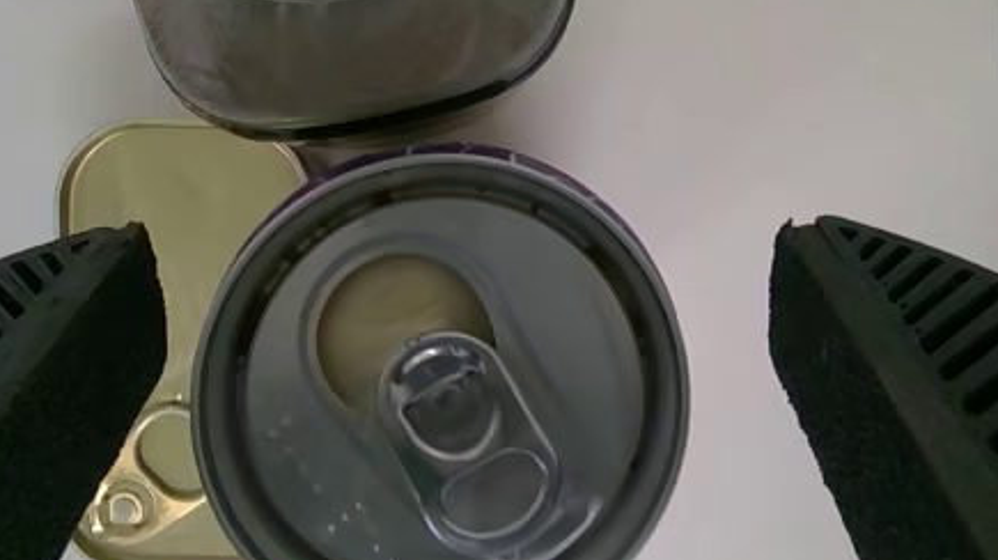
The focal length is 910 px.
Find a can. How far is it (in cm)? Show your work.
Location: (441, 375)
Edges: (193, 397), (687, 397)
Apparent span = 687 − 193 = 494 px
True span ≈ 5.5 cm
Distance from the camera = focal length × true span ÷ apparent span = 910 × 5.5 ÷ 494 = 10.1 cm
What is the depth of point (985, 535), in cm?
6.5
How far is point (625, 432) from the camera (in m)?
0.101
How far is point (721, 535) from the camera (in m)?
0.255
